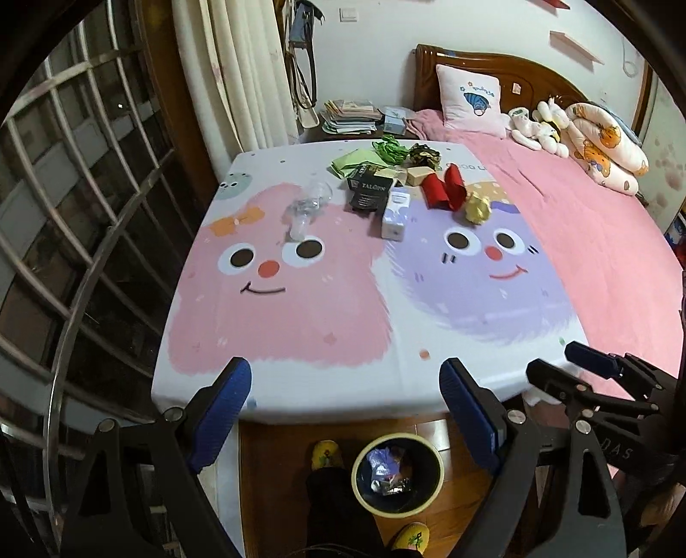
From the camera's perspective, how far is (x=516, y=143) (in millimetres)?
993

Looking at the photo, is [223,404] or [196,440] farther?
[223,404]

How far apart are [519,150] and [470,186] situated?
0.853 metres

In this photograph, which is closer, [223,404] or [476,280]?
[223,404]

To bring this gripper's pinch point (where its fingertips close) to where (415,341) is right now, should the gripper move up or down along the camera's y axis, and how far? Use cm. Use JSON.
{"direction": "down", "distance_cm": 2.9}

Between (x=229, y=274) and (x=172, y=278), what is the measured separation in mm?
399

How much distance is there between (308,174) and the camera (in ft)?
1.770

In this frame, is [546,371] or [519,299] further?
[519,299]

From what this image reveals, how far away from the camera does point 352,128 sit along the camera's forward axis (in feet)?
3.459

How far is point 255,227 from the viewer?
0.448 metres

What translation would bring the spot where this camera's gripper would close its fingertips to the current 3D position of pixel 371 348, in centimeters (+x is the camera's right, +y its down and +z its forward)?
(3.7, 3.5, 18.1)

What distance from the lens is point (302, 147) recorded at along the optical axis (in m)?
0.630

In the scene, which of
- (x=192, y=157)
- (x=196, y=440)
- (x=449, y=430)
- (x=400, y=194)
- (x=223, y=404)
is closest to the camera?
(x=196, y=440)

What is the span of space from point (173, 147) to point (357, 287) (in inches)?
28.29

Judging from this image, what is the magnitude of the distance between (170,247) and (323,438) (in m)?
0.779

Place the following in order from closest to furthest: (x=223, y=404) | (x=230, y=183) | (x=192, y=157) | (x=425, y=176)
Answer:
1. (x=223, y=404)
2. (x=425, y=176)
3. (x=230, y=183)
4. (x=192, y=157)

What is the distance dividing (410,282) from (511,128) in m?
1.427

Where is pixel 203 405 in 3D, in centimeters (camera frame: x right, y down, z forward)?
(-4.7, 3.9, 7.5)

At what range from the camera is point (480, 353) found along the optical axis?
0.296m

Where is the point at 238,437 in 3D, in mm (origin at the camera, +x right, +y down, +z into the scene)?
(-345, 493, 740)

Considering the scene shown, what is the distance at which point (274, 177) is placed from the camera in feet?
1.783

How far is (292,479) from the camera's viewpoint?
2.380ft

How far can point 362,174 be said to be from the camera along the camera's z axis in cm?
46.0

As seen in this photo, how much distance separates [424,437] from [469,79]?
63.46 inches

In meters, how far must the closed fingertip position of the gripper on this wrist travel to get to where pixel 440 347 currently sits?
0.217

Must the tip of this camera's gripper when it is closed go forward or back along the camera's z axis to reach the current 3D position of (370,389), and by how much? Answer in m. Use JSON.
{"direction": "forward", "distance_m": 0.153}

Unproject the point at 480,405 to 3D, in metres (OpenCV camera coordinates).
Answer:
(0.048, 0.039, 0.076)
